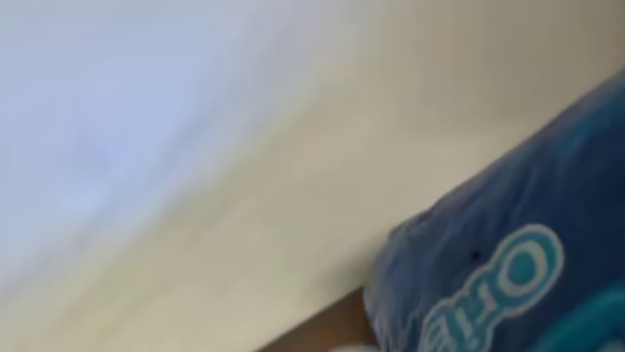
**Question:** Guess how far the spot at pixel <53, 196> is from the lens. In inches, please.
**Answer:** 9.3

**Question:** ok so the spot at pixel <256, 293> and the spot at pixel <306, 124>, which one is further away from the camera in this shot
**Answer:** spot at pixel <256, 293>

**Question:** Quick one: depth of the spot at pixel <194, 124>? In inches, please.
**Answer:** 8.6

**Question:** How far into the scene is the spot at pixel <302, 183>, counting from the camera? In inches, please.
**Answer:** 10.1

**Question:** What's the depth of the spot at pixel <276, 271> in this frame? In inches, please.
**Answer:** 12.3

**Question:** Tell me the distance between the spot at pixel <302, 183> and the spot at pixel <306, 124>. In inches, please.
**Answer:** 1.4

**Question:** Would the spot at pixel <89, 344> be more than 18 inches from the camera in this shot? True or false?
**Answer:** False

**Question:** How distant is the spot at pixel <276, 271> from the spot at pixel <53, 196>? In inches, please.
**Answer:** 4.1

